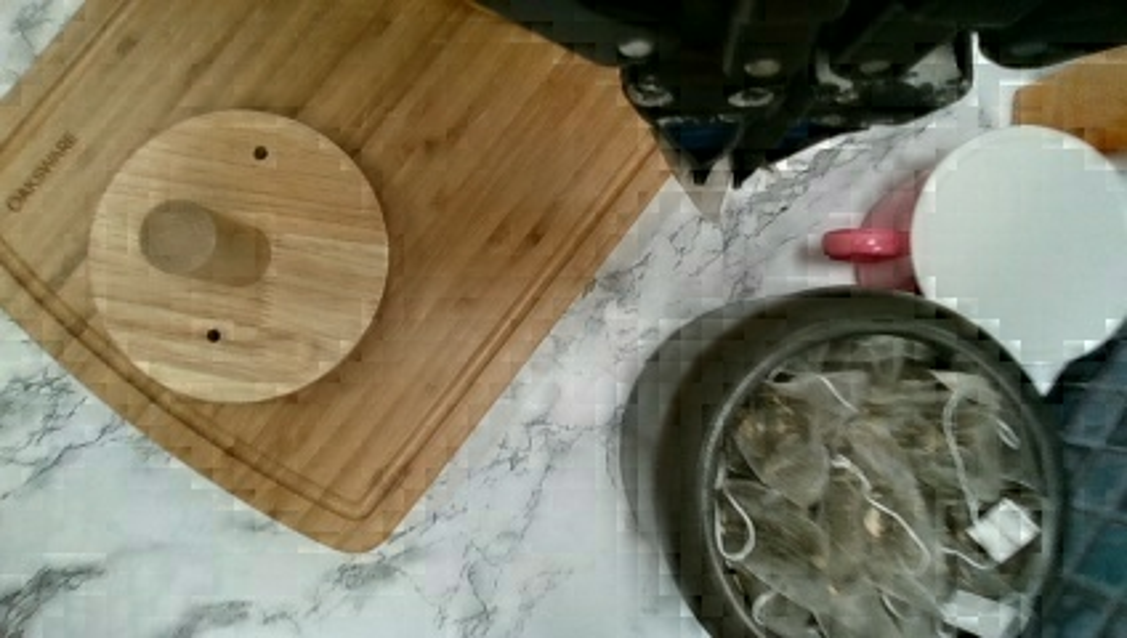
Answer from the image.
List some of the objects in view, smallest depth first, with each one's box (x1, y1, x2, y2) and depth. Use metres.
tea bag: [726, 481, 829, 611]; 0.294 m
tea bag: [872, 569, 949, 617]; 0.295 m
tea bag: [766, 370, 869, 420]; 0.295 m
tea bag: [832, 455, 936, 574]; 0.296 m
tea bag: [848, 420, 933, 534]; 0.297 m
tea bag: [941, 529, 1013, 601]; 0.299 m
tea bag: [731, 399, 829, 508]; 0.299 m
tea bag: [933, 372, 1013, 521]; 0.303 m
tea bag: [851, 335, 936, 388]; 0.304 m
dark metal pot: [619, 287, 1063, 638]; 0.314 m
round wooden lid: [88, 112, 388, 401]; 0.357 m
white round lid: [912, 128, 1127, 391]; 0.372 m
red mug: [821, 173, 930, 292]; 0.379 m
wooden cutting board: [0, 0, 667, 550]; 0.428 m
wooden cutting board: [1013, 48, 1127, 154]; 0.433 m

